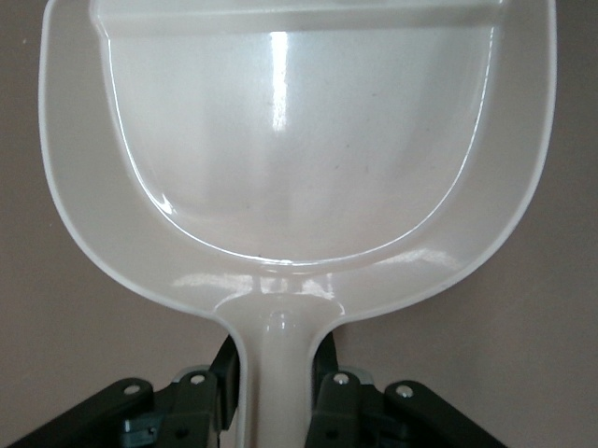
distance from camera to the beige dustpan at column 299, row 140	20.8cm
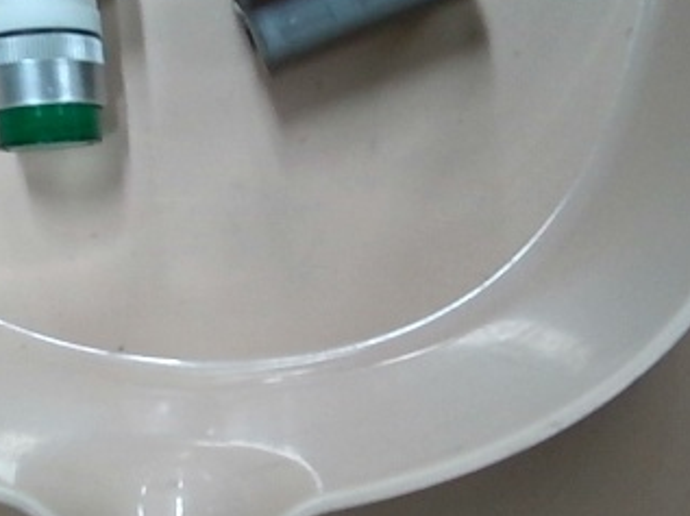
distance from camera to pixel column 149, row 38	22.1cm
